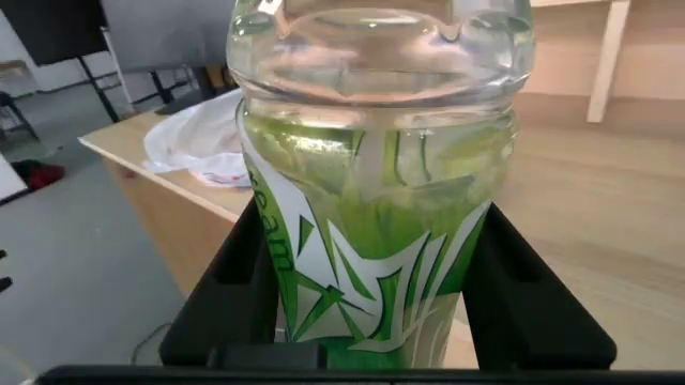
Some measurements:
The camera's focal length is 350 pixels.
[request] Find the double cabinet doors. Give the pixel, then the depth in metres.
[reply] The camera can't see the double cabinet doors from here.
[request] Compute the depth of the spot at pixel 612,117 in camera coordinates.
[reply] 0.476 m
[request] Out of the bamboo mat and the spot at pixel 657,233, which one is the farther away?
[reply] I don't see the bamboo mat anywhere in the frame.
